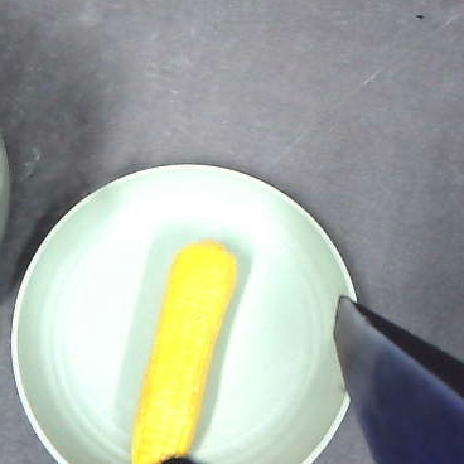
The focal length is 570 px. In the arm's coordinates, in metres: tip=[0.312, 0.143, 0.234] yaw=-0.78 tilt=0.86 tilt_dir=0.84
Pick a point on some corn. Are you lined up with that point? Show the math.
Corn: at (202, 278)
Going straight down, the gripper lands at: (185, 417)
Error right in the image ≈ 0.010 m
Error up in the image ≈ 0.073 m
Image right, in the arm's axes = (cos(yaw), sin(yaw)) = (cos(-0.78), sin(-0.78)) = (0.711, -0.703)
Image up, in the arm's axes = (-sin(yaw), cos(yaw)) = (0.703, 0.711)
Move = error right * image right + error up * image up = 0.010 * (0.711, -0.703) + 0.073 * (0.703, 0.711) = (0.058, 0.045) m
New position = tip + move = (0.312, 0.143) + (0.058, 0.045) = (0.370, 0.188) m
Length of the move = sqrt(0.058^2 + 0.045^2) = 0.073 m
Lined up (within 0.02 m)? 0.073 >= 0.02, so no
